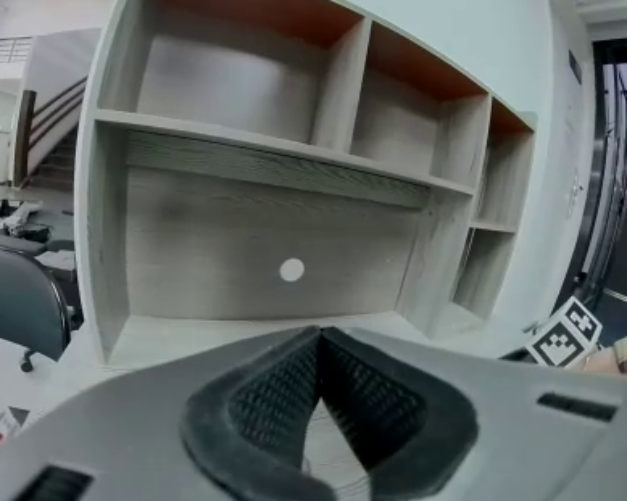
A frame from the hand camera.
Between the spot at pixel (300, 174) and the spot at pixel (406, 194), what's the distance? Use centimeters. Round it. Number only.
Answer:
25
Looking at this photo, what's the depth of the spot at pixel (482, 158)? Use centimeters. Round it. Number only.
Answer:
40
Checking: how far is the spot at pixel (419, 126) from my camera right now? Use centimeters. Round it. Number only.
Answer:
47
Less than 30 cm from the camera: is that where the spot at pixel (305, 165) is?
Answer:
no
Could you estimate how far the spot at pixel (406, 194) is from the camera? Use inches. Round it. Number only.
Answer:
20
